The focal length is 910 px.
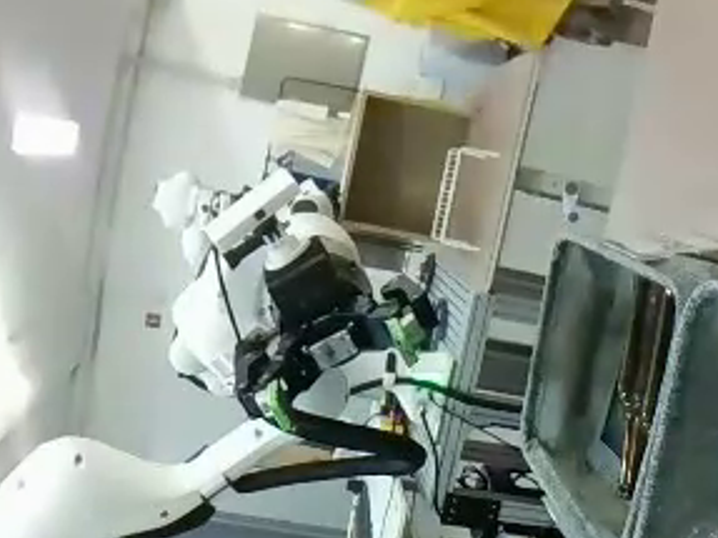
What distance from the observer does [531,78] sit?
2.13 m

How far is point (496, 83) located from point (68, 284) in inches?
121.68

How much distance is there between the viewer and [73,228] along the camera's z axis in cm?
472.2

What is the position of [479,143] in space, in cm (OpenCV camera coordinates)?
(31.9, -34.3, 244.4)

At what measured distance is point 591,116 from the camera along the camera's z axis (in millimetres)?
2156

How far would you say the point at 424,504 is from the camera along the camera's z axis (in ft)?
7.92

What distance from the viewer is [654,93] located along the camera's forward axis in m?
0.89

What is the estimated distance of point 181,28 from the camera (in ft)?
17.54

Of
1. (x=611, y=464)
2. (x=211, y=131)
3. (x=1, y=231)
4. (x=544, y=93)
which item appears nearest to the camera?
(x=611, y=464)

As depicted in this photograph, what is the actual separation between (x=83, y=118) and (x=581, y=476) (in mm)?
4199

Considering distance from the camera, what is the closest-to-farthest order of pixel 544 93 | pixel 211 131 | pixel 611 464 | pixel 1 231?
1. pixel 611 464
2. pixel 544 93
3. pixel 1 231
4. pixel 211 131

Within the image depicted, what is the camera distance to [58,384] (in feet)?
15.87

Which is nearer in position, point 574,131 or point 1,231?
point 574,131

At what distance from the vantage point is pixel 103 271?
548.9 cm

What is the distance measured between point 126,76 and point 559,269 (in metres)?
4.76

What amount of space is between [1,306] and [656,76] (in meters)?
3.49

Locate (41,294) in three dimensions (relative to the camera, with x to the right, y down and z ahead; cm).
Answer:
(-158.1, 8.7, 434.6)

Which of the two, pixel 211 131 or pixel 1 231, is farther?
pixel 211 131

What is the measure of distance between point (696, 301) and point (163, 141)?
17.048ft

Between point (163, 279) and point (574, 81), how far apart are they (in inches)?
150.83

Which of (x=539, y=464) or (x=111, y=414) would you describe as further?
(x=111, y=414)

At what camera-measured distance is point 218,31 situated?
17.652ft

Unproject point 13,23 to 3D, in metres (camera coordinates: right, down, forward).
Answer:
(-1.372, -0.993, 3.360)
